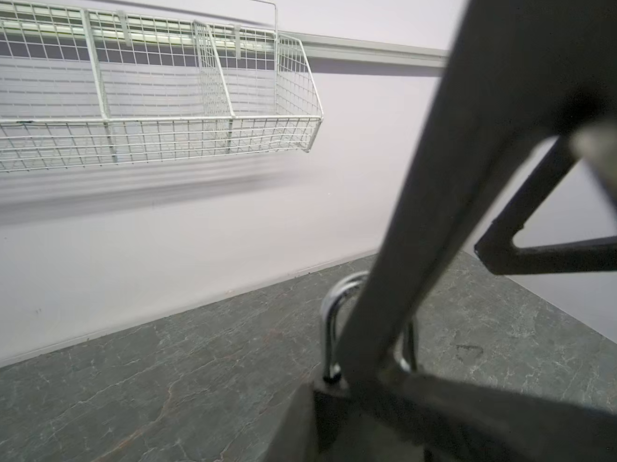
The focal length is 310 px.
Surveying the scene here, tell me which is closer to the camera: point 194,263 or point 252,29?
point 252,29

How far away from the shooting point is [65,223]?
49.3 cm

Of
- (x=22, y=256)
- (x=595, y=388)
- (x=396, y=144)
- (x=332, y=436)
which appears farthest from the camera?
(x=396, y=144)

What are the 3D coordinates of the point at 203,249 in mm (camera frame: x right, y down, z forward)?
(-169, 28, 581)

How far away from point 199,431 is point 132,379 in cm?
12.7

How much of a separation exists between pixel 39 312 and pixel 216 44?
426 mm

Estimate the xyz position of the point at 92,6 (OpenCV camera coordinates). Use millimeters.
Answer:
(-237, -238, 402)

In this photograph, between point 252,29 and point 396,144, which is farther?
point 396,144

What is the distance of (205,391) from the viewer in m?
0.431

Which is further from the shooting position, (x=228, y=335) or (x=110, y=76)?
(x=228, y=335)

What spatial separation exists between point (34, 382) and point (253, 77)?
1.541 ft

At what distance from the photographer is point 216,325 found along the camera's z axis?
20.91 inches

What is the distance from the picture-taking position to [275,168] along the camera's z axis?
22.88 inches

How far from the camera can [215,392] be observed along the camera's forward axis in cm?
42.7

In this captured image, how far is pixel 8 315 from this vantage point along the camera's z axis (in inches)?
19.92

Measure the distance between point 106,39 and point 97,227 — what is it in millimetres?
233

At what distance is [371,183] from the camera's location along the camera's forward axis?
680mm

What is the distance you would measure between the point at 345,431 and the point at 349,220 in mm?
622

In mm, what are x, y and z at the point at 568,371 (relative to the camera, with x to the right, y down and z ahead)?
(379, 193, 403)

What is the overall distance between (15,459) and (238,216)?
0.358m

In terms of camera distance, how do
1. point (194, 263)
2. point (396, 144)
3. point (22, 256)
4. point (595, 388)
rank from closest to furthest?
point (595, 388) → point (22, 256) → point (194, 263) → point (396, 144)

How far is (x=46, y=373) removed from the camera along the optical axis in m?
0.477

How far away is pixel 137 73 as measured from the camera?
1.456ft
